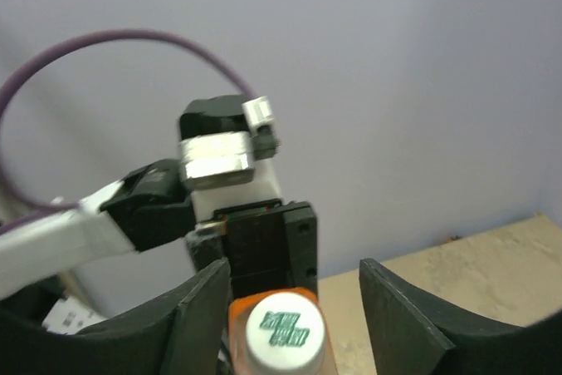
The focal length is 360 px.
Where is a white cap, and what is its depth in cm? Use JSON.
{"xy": [285, 328], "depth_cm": 13.3}
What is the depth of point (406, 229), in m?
0.817
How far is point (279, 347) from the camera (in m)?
0.129
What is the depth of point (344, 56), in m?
0.631
